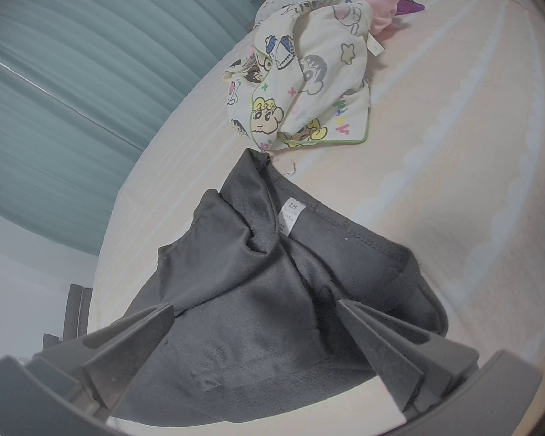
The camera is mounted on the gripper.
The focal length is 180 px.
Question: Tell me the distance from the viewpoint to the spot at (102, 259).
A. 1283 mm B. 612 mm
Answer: B

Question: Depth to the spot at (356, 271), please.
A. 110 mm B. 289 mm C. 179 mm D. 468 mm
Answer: A

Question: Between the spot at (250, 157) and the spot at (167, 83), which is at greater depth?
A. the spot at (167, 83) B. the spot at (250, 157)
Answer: A

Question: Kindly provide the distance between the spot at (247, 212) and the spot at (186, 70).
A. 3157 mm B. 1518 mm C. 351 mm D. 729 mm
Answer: B

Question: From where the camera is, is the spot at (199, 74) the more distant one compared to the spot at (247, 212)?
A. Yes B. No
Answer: A

